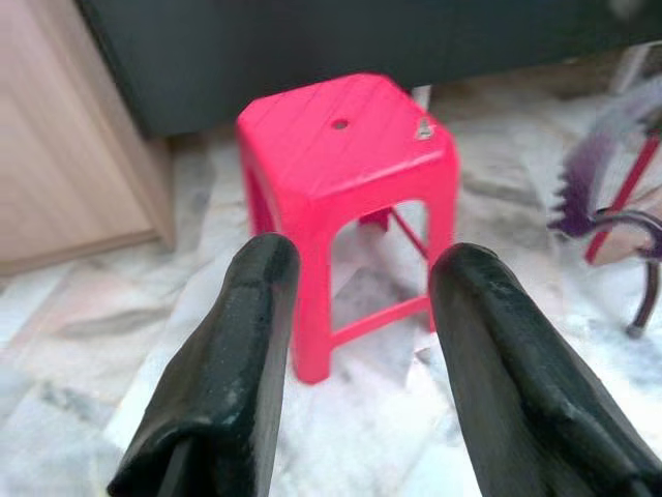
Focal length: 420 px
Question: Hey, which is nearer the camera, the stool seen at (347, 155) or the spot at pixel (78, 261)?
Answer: stool seen at (347, 155)

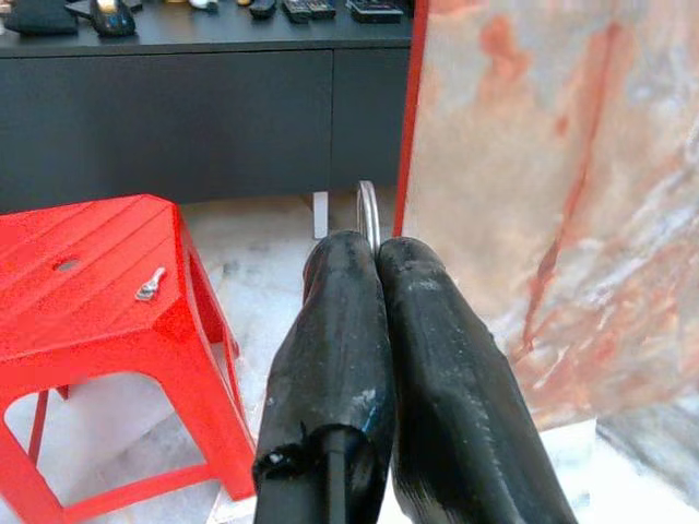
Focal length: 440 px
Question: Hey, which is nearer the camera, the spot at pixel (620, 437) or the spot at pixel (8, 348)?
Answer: spot at pixel (8, 348)

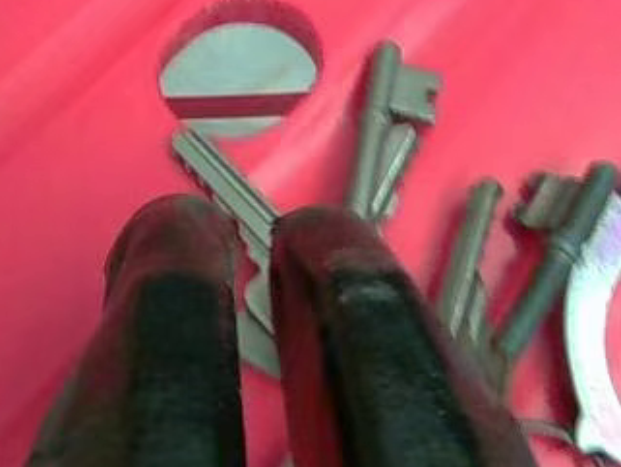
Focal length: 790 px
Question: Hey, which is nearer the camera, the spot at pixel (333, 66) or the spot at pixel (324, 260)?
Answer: spot at pixel (324, 260)

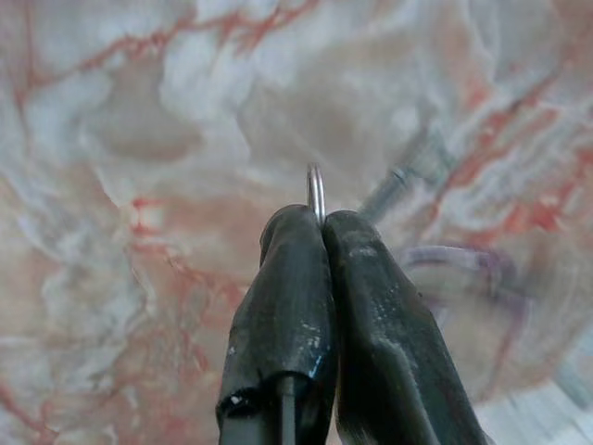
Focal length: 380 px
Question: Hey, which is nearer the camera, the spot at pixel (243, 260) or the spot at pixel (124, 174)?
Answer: spot at pixel (124, 174)

